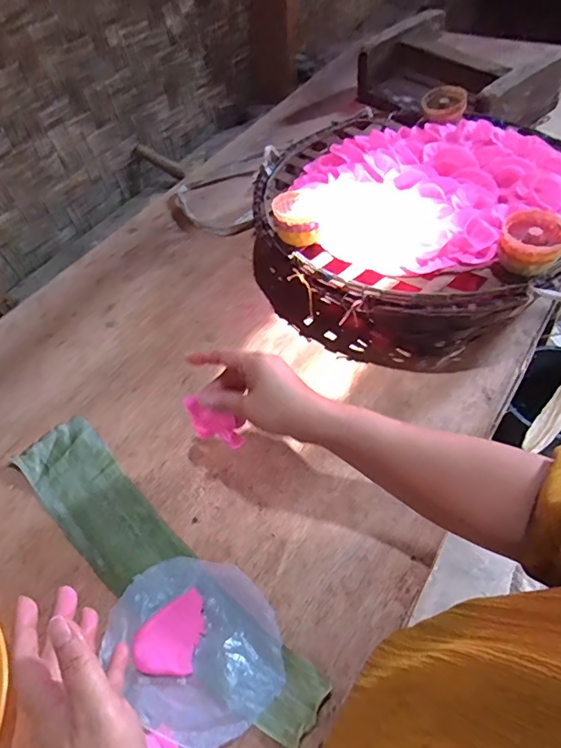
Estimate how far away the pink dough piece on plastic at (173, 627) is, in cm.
41.0
